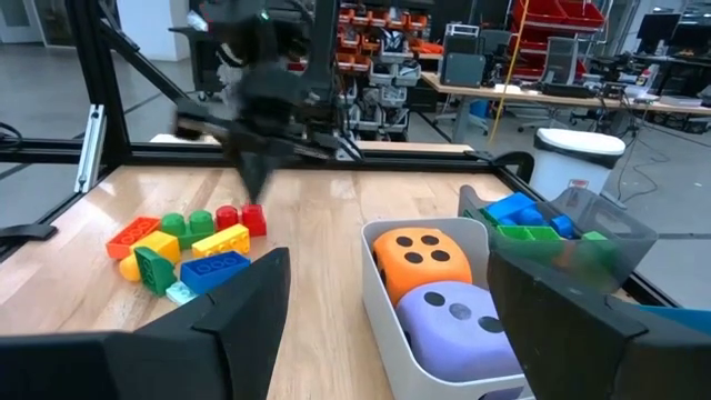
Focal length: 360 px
| the green brick near (x=159, y=278)/the purple die near (x=448, y=317) closer to camera | purple die |
| the blue brick near (x=206, y=272) range from camera (millimeters) | 362 |
| the green brick near (x=159, y=278) grip opening (millimeters) | 36 |
